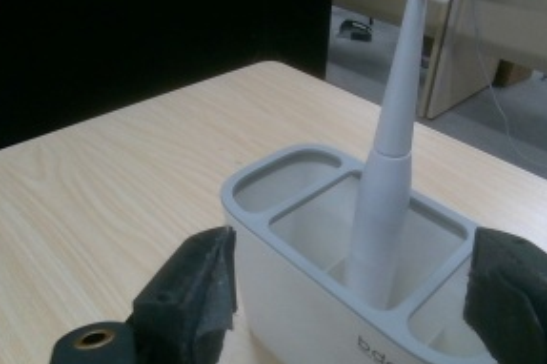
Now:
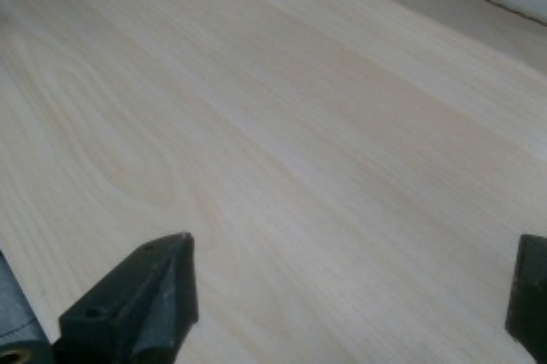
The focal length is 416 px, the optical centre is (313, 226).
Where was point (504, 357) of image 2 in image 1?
out of view
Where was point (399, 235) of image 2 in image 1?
out of view
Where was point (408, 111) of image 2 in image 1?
out of view
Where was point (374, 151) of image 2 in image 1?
out of view
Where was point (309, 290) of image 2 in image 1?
out of view
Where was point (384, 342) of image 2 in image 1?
out of view
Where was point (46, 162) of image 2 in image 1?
out of view
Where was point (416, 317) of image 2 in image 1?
out of view
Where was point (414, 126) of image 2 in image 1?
out of view
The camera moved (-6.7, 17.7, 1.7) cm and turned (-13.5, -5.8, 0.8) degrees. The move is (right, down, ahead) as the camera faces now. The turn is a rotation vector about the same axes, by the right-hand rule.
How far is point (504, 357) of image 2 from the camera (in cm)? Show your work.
In image 1: out of view, so can't triangulate
Depth ≈ 13.3 cm
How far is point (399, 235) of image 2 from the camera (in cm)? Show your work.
In image 1: out of view, so can't triangulate
Depth ≈ 16.0 cm
